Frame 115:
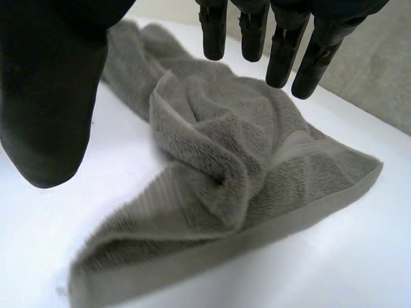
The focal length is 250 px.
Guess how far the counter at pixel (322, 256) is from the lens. About 226 millimetres
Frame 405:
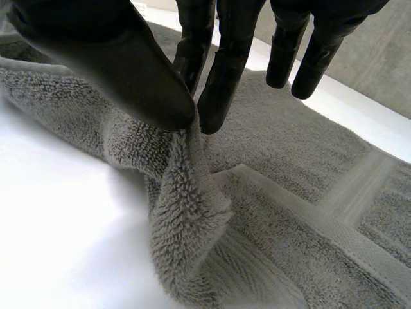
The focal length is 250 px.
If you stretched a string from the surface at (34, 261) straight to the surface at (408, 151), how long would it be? About 512 millimetres
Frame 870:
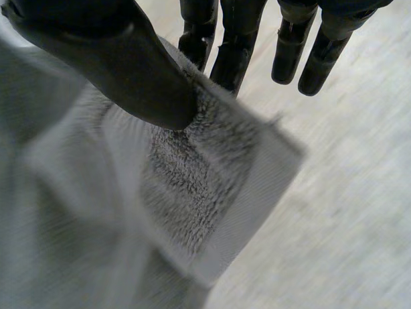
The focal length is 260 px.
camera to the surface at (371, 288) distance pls About 474 millimetres
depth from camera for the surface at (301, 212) About 538 millimetres
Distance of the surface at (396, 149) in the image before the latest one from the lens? About 402 millimetres
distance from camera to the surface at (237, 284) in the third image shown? About 511 millimetres
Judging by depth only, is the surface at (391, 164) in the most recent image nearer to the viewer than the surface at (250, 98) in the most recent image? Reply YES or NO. YES
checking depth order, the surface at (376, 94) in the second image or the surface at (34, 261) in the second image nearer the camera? The surface at (34, 261) in the second image
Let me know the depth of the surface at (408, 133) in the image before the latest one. About 482 millimetres
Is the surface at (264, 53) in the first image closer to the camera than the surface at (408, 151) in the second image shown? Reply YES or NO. NO
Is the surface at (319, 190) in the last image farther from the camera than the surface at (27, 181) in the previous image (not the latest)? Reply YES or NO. YES
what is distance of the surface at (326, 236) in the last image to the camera About 515 millimetres
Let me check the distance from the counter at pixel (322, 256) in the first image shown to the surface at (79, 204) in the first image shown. About 214 millimetres
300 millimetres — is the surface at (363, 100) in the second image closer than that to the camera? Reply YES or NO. NO
